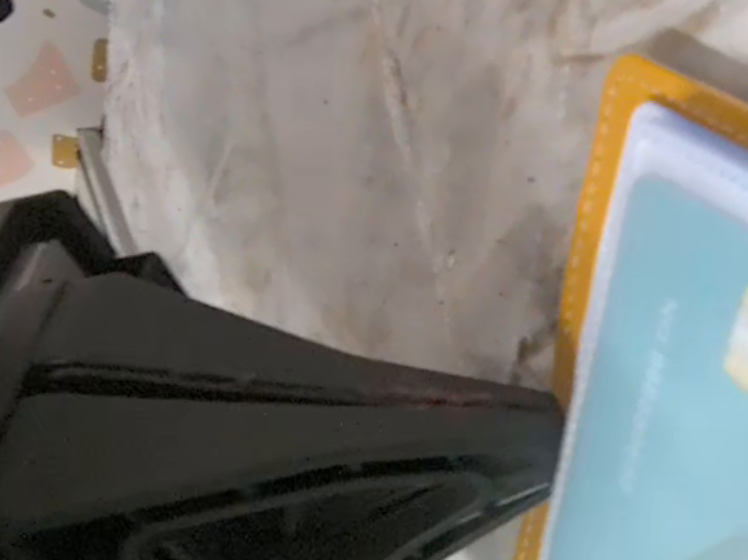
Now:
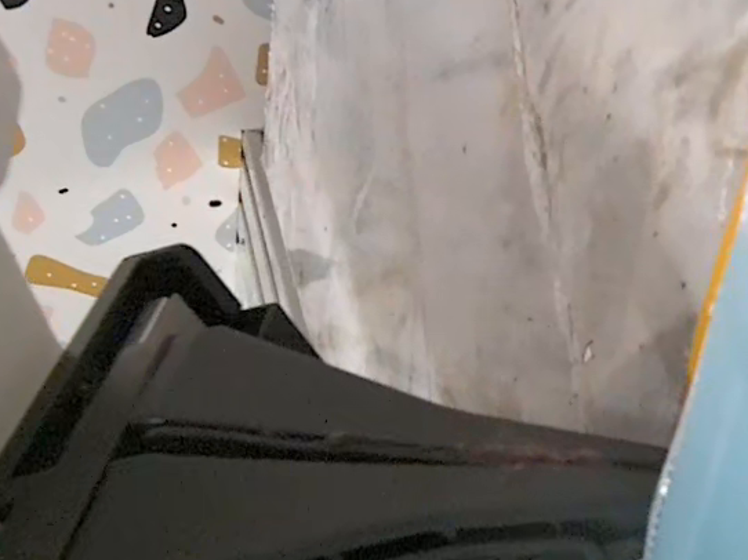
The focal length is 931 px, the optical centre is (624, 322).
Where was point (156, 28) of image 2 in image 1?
out of view
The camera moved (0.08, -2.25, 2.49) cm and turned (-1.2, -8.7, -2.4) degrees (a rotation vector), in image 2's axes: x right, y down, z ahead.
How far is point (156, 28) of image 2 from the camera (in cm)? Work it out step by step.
Match in image 1: out of view, so can't triangulate
Depth ≈ 55.0 cm
